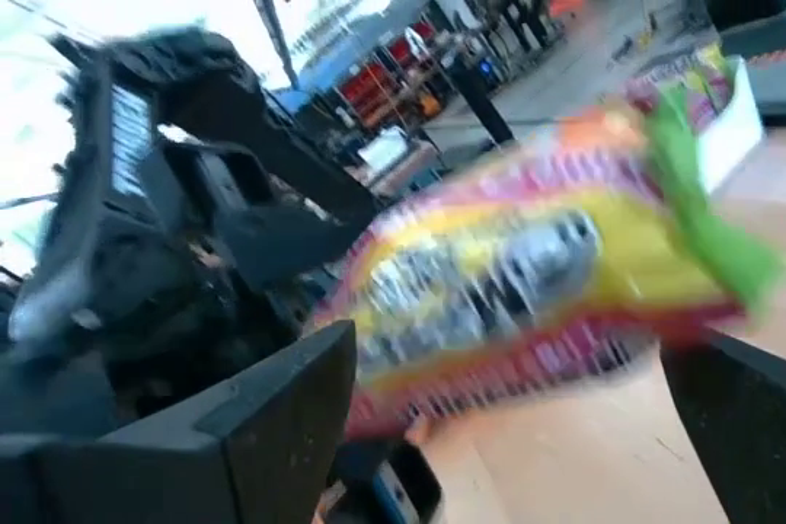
How far left or right should I steer the arm to line up with the packet at <539, 284> (inches)? Use signs: + is right.
0.2
To aim at the packet at <539, 284>, must I shift up or down in what my camera sees?
up
